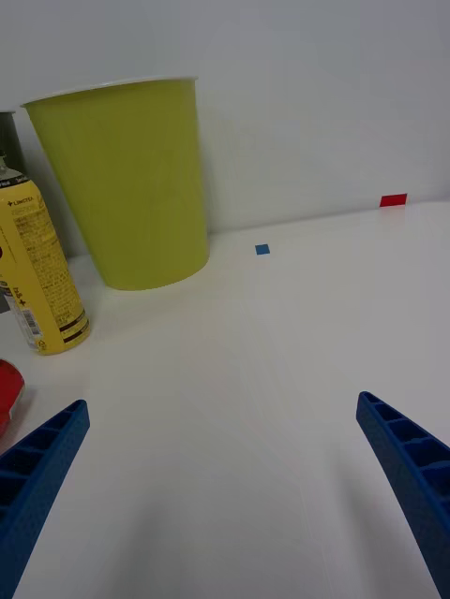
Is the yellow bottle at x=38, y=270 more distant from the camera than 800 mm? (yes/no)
No.
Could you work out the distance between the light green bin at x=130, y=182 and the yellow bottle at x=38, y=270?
140 mm.
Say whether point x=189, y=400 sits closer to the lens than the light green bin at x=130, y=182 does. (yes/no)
Yes.
